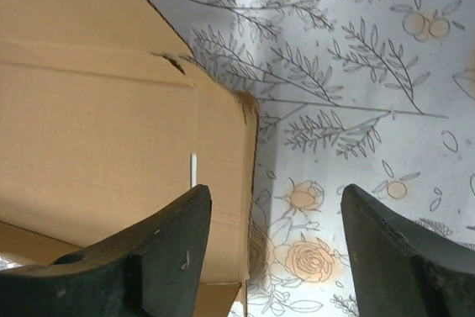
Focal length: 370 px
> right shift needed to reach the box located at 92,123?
no
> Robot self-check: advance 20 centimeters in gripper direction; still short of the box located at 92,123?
no
